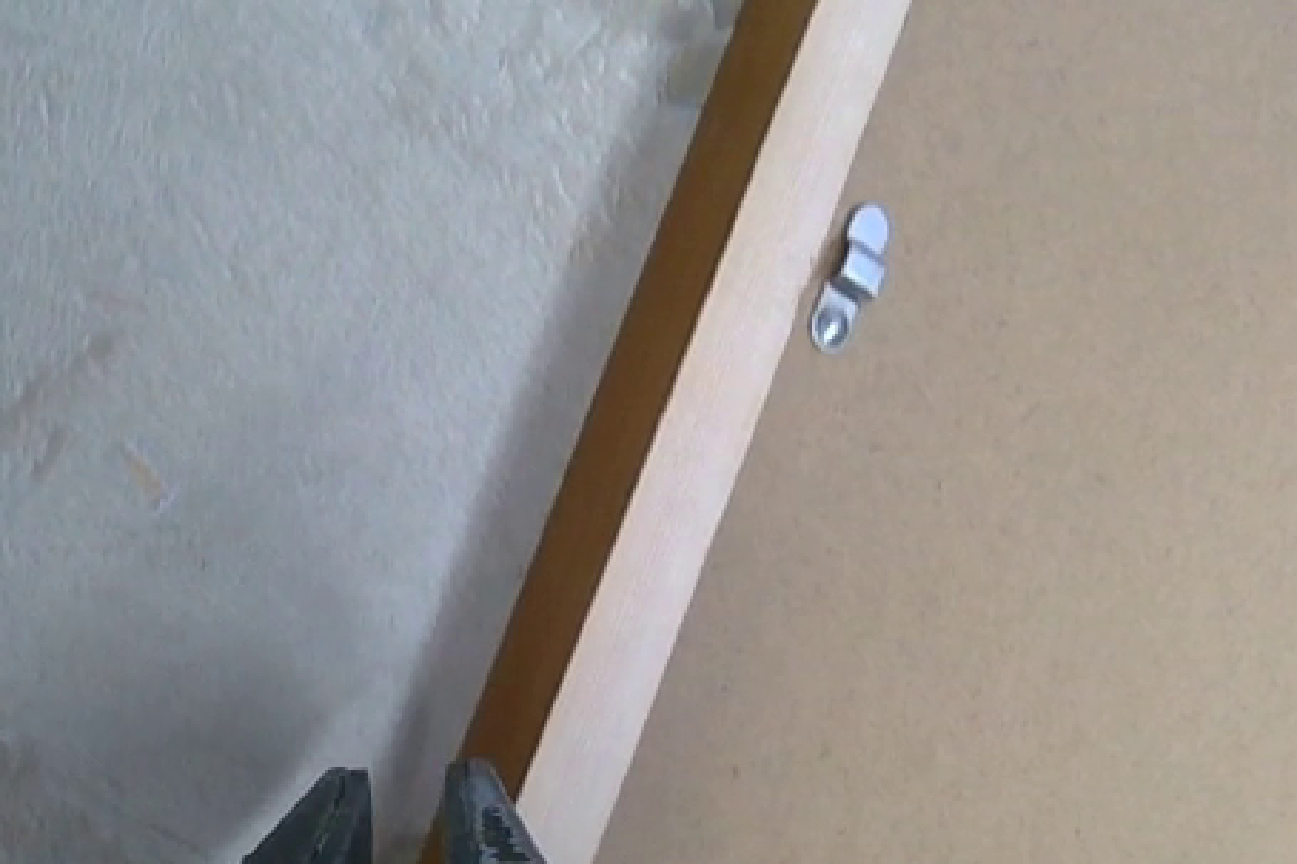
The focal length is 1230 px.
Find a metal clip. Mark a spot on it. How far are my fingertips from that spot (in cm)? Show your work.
Where the fingertips would meet: at (409, 790), depth ≈ 14.8 cm
Metal clip: at (853, 283), depth ≈ 18.5 cm
Ahead = object depth − fingertip depth = 18.5 − 14.8 = 3.7 cm
Right of the fingertips ≈ 6.5 cm
Down from the fingertips ≈ -7.0 cm
Straight-line distance = √(ahead² + right² + down²) = √(3.7² + 6.5² + (-7.0)²) = 10.2 cm
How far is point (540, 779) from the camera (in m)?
0.166
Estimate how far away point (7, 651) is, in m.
0.148
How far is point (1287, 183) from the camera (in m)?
0.233
